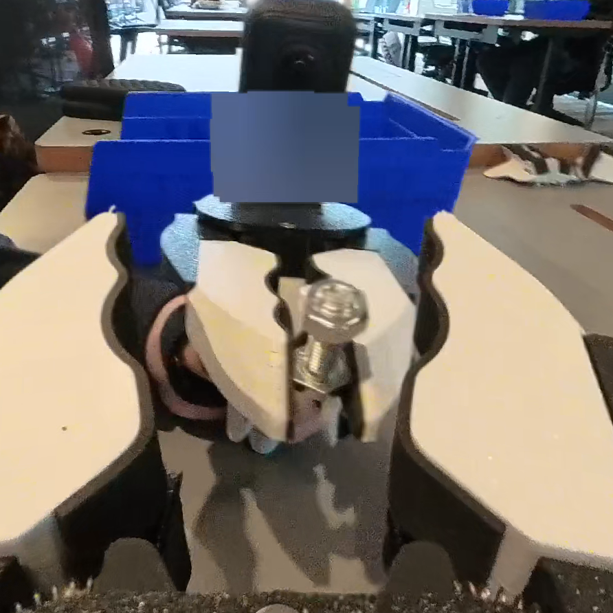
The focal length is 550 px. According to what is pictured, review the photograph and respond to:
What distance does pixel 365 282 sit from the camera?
0.178 meters

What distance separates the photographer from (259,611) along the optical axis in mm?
53

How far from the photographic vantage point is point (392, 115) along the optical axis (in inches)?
22.74

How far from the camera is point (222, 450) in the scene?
26.6 centimetres

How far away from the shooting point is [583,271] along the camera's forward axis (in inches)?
18.08

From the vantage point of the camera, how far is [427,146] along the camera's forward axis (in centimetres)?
40.4
